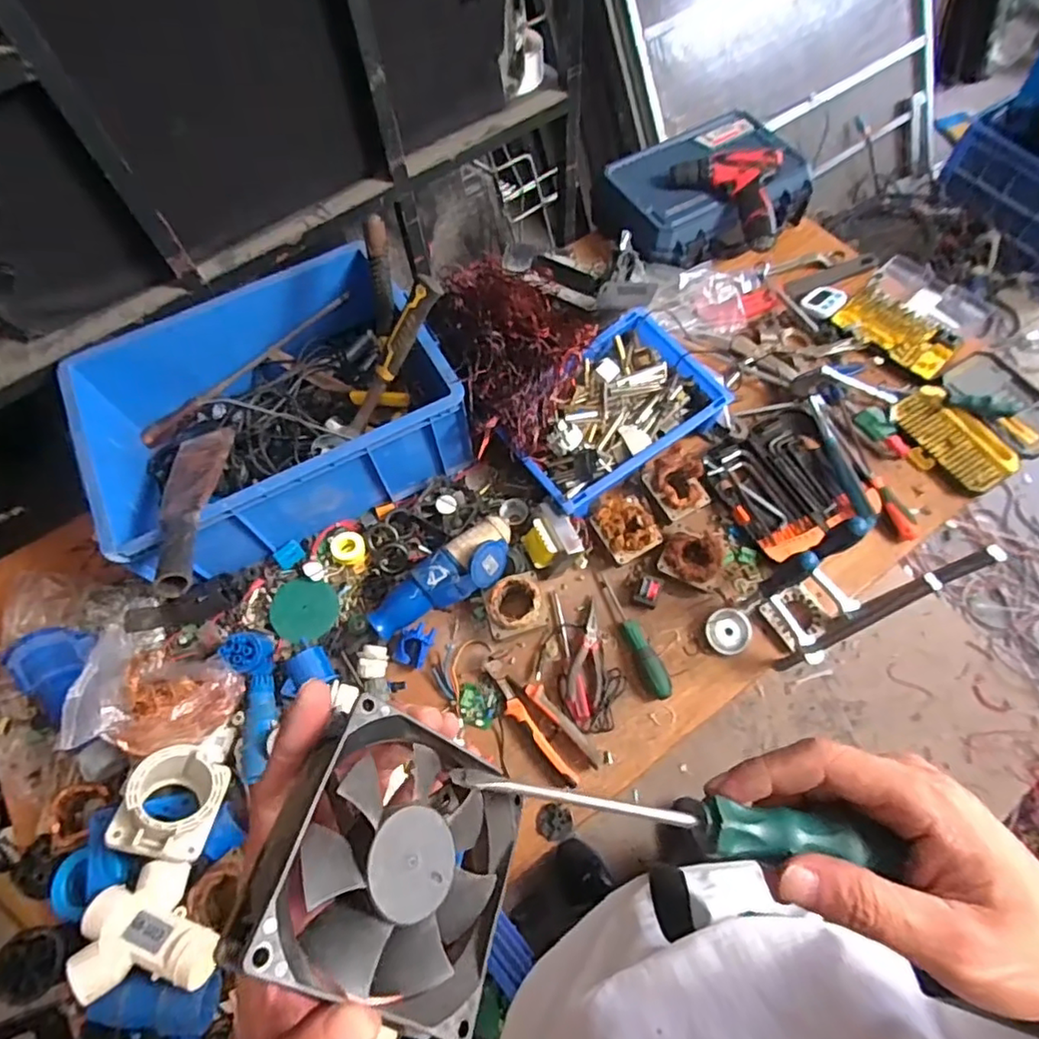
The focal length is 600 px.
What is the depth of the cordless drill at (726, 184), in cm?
102.7
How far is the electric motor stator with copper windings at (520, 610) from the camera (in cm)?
82.4
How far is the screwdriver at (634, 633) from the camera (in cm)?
81.9
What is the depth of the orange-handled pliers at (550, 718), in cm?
77.5
